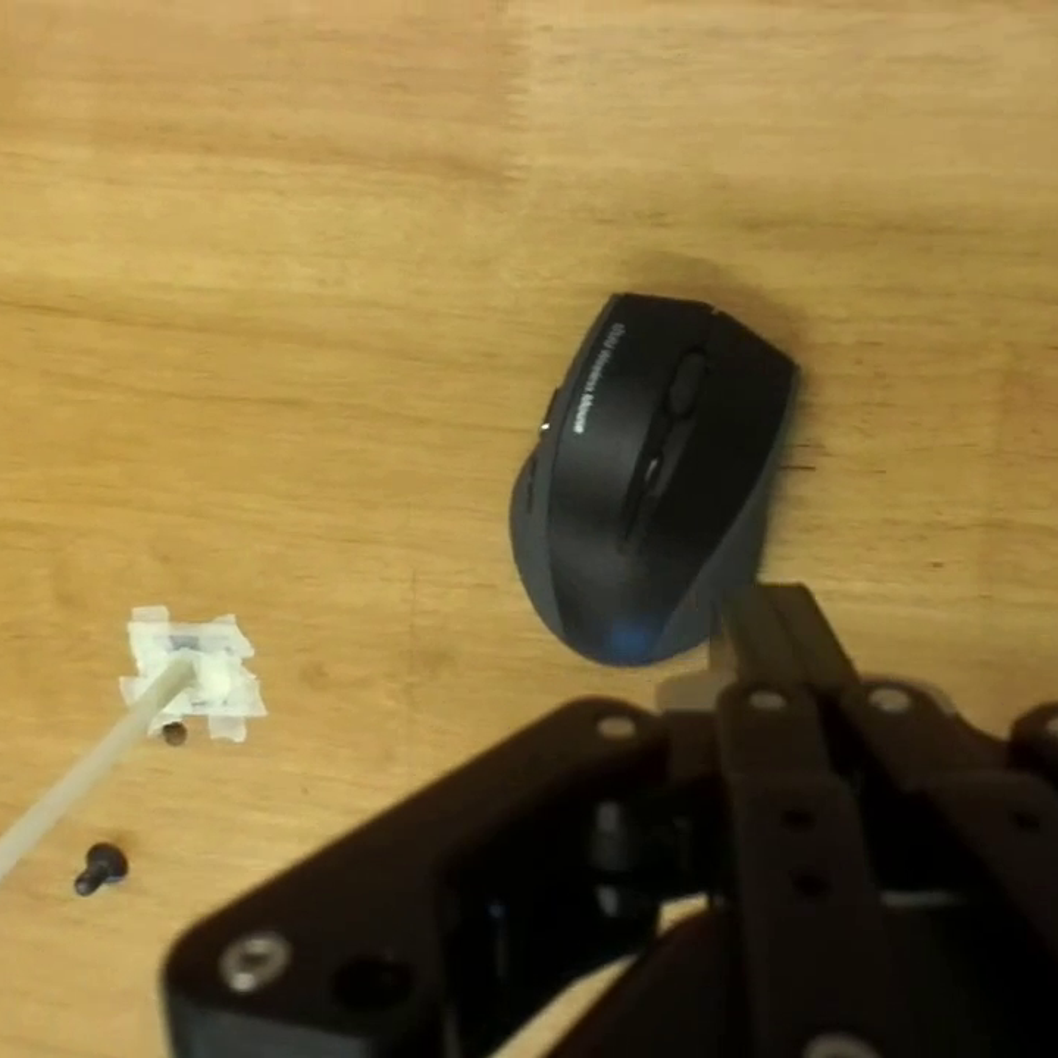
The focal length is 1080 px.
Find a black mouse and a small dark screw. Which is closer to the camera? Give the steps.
Black mouse: at (645, 482), depth: about 26.9 cm
Small dark screw: at (103, 872), depth: about 36.9 cm
Compare the depths: 26.9 < 36.9
Closer to the camera: black mouse
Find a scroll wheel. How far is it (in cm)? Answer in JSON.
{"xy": [684, 391], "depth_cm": 26.8}
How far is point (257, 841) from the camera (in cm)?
36.4
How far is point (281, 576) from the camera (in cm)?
33.4
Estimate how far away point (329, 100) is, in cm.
29.0
